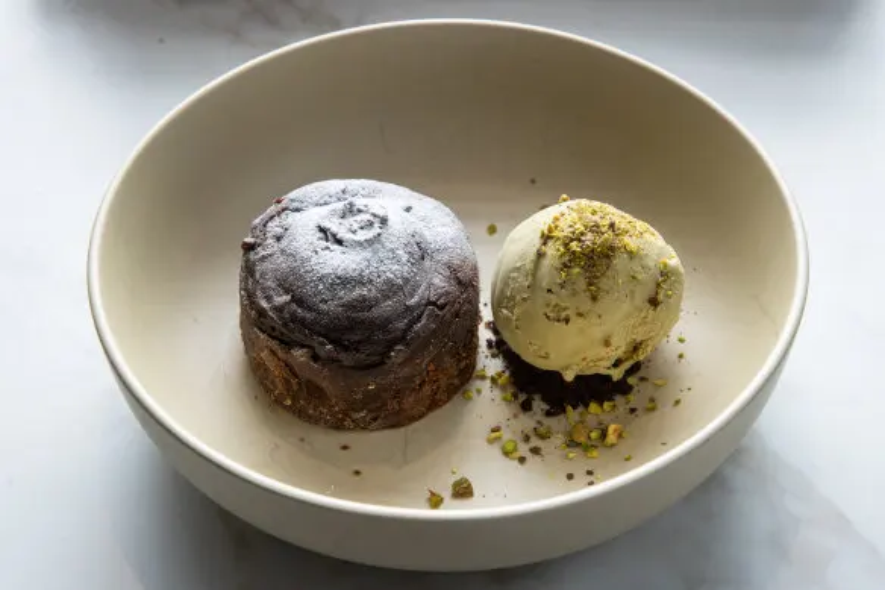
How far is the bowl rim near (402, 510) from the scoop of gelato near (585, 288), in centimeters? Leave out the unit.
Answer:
9.4
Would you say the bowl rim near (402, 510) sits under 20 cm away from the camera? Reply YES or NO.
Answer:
NO
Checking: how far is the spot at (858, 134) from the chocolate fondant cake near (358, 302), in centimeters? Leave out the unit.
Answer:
21.8
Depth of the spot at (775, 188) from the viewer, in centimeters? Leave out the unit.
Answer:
47.7
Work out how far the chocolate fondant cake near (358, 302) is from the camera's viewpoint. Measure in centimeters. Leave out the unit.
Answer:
44.8
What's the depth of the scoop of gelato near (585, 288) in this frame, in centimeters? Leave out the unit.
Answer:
45.4
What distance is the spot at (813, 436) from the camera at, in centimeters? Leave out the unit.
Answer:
48.0
